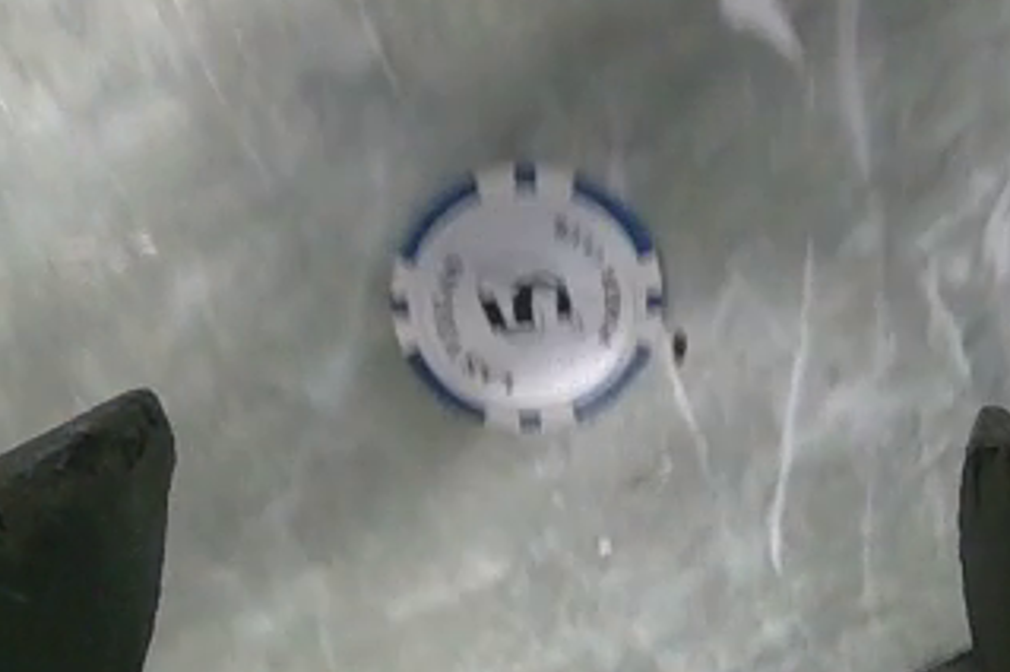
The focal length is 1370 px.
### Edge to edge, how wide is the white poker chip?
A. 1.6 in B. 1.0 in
A

